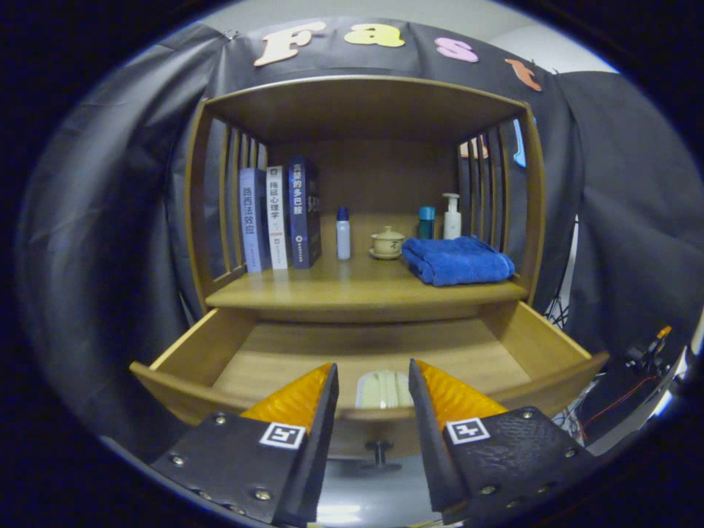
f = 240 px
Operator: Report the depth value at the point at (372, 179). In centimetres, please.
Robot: roughly 60 centimetres
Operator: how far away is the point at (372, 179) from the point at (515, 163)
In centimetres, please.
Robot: roughly 53 centimetres
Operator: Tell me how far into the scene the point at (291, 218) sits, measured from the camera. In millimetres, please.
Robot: roughly 476 millimetres
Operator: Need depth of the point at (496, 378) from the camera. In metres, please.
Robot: roughly 0.27 metres
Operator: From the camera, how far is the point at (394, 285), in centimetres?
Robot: roughly 38 centimetres
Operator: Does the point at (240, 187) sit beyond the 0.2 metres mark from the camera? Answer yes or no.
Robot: yes
